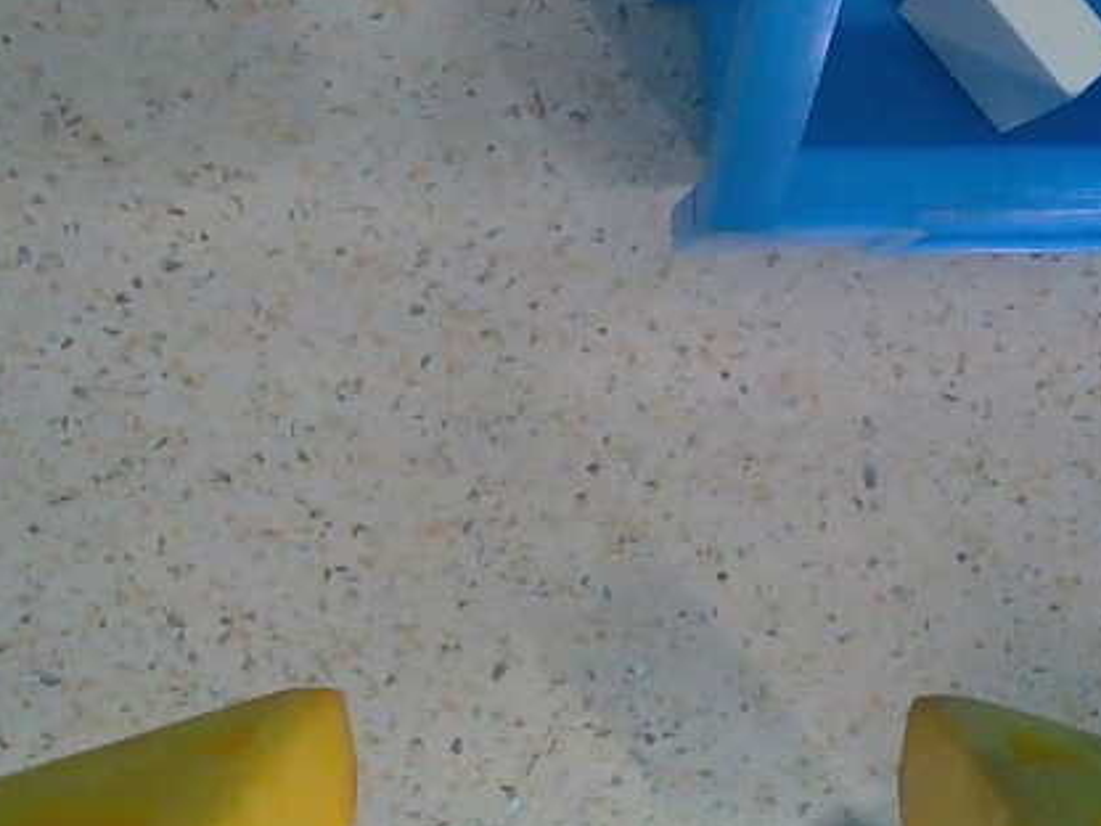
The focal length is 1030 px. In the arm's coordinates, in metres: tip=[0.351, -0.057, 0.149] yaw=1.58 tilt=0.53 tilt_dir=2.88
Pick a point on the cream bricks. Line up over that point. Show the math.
Cream bricks: pixel (1009, 17)
Spot straight below the gripper: (534, 551)
Offset right in the image ≈ 0.094 m
Offset up in the image ≈ 0.110 m
Image right, in the arm's axes = (cos(yaw), sin(yaw)) = (cos(1.58), sin(1.58)) = (-0.009, 1.000)
Image up, in the arm's axes = (-sin(yaw), cos(yaw)) = (-1.000, -0.009)
Move = offset right × image right + offset up × image up = 0.094 × (-0.009, 1.000) + 0.110 × (-1.000, -0.009) = (-0.111, 0.093) m
New position = tip + move = (0.351, -0.057) + (-0.111, 0.093) = (0.240, 0.036) m
Distance to move = √((-0.111)² + 0.093²) = 0.145 m
Lined up to begin with (within 0.02 m)? 0.145 ≥ 0.02, so no
